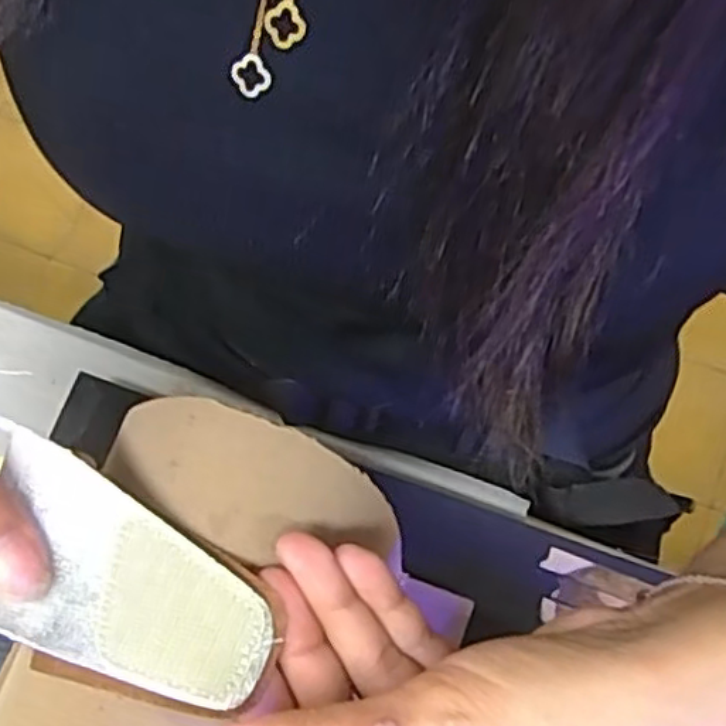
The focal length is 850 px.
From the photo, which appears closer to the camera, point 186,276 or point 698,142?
point 698,142

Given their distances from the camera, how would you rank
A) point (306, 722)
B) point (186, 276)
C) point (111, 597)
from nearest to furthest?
point (306, 722) → point (111, 597) → point (186, 276)

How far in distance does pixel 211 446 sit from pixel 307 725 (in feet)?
0.29

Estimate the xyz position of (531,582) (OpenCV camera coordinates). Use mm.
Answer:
(71, 94, 363)

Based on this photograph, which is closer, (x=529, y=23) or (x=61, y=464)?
(x=529, y=23)

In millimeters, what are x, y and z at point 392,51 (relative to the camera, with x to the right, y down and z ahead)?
(5, -68, 208)

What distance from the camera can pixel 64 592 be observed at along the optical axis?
21.0 centimetres

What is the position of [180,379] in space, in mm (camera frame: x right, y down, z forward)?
(-90, 9, 414)

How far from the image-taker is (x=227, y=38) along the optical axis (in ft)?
0.71

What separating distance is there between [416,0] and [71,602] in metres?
0.16

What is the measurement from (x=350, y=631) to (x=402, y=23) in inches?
5.79

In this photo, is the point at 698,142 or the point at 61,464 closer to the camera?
the point at 698,142

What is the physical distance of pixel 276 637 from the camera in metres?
0.22

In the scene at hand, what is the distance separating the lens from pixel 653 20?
0.17 metres

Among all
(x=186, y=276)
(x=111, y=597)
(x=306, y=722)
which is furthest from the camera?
(x=186, y=276)

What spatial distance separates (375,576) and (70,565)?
8.3 cm

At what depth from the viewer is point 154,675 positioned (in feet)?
0.67

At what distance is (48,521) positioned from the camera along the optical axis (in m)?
0.22

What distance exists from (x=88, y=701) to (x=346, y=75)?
0.17 meters

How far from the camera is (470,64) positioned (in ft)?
0.66

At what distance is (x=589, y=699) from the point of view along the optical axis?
183 mm

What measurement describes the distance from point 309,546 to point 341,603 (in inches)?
0.70

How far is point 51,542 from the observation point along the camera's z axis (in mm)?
216
